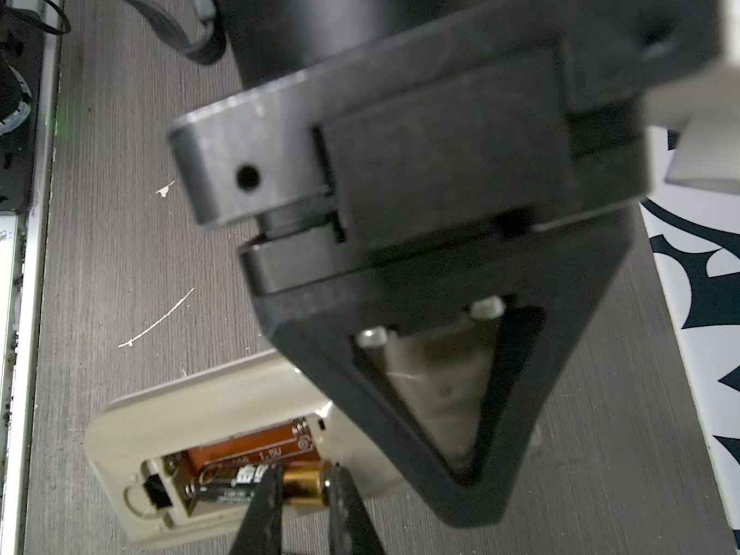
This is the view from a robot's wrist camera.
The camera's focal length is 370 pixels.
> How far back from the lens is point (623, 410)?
0.475 m
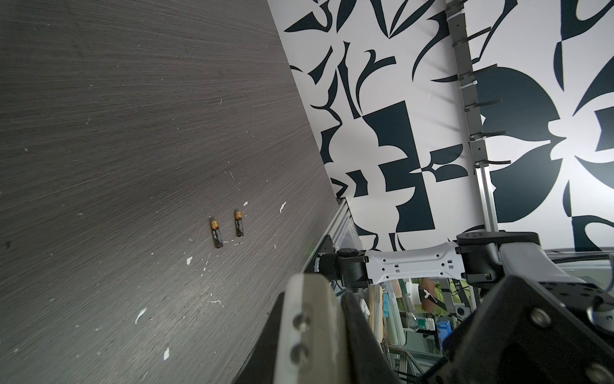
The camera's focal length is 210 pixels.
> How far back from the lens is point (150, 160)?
0.295 m
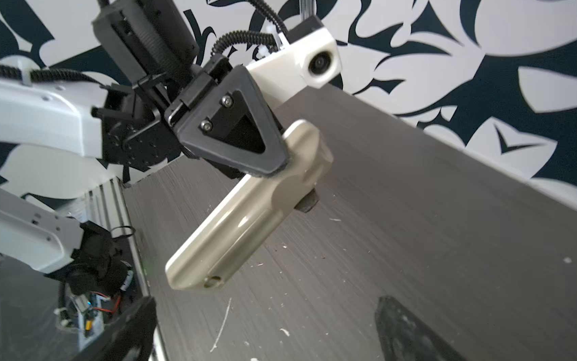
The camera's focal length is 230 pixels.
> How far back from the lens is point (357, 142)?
0.606 m
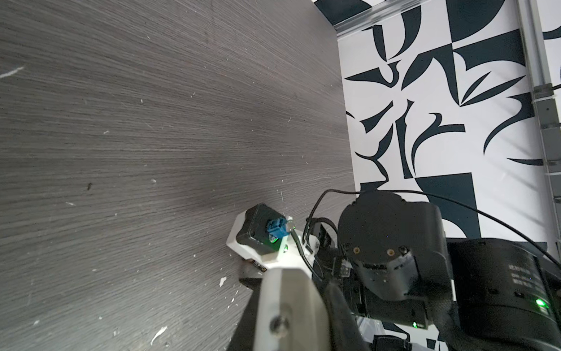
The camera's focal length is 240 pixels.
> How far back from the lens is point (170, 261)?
0.241 m
